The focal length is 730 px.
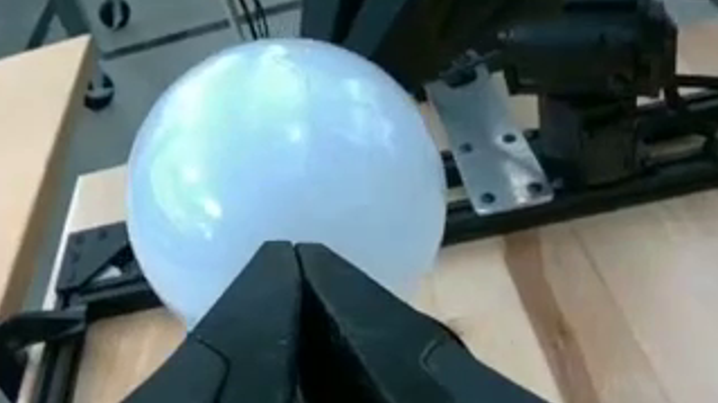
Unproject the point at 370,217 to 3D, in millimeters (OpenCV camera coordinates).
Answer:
(1, 3, 139)

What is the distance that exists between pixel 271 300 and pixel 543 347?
37.0 cm

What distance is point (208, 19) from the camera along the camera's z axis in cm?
260.2

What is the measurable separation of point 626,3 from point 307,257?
35.7 cm

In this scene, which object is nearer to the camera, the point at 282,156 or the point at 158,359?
the point at 282,156

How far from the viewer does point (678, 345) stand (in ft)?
1.38

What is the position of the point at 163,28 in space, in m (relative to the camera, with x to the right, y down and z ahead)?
(-0.728, -0.645, 2.608)

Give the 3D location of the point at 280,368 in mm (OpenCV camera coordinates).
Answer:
(-7, 15, 68)

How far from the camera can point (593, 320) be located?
439mm

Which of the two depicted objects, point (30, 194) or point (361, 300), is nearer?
point (361, 300)

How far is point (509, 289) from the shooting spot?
46.5cm

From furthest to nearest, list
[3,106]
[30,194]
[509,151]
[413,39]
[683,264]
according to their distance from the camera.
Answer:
[3,106]
[30,194]
[509,151]
[683,264]
[413,39]

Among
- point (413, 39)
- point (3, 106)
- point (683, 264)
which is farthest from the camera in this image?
point (3, 106)

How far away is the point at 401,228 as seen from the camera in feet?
0.47

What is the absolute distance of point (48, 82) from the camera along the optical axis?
0.79m

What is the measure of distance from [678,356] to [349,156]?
333mm

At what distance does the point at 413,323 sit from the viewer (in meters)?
0.08

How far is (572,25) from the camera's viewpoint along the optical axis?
1.361 ft

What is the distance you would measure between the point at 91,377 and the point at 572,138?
1.116ft

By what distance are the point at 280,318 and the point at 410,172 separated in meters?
0.07

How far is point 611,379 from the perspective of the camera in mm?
412

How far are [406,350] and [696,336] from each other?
1.281 feet

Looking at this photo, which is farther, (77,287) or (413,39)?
(77,287)
